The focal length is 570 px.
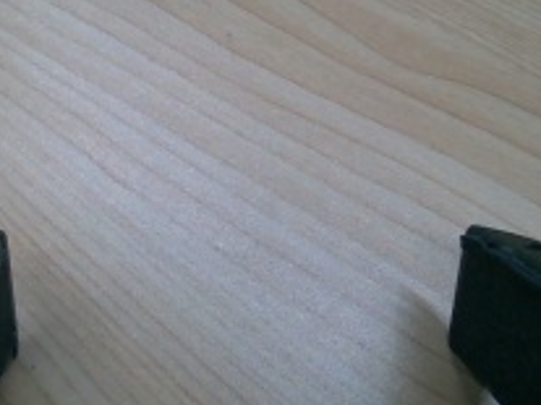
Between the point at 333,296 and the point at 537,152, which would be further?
the point at 537,152

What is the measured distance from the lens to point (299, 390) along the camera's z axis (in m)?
0.10

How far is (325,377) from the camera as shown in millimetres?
101

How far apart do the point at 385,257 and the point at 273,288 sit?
0.02 m

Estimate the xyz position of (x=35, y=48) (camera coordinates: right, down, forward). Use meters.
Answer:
(-0.057, -0.037, 0.131)

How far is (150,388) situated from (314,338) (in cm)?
3.1

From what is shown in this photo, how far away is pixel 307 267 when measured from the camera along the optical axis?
0.11 metres

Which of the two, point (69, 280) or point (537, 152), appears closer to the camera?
point (69, 280)

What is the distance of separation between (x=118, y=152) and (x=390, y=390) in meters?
0.07

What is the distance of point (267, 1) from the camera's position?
14.9 centimetres

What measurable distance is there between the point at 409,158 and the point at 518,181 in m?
0.02

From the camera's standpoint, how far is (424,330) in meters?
0.11

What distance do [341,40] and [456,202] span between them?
4.9 cm

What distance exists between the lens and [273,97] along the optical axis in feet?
0.43

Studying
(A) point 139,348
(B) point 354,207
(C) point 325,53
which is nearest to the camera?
(A) point 139,348

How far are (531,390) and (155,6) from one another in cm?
11.7

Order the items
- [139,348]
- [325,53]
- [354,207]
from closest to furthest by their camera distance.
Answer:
[139,348] < [354,207] < [325,53]

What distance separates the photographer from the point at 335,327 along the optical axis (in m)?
0.11

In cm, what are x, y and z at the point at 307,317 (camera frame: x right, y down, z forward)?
(0.6, 2.1, 10.6)

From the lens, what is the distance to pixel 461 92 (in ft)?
0.46

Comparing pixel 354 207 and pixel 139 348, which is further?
pixel 354 207

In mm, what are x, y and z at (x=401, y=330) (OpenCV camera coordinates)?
(23, 23, 107)

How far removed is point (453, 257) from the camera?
117 mm
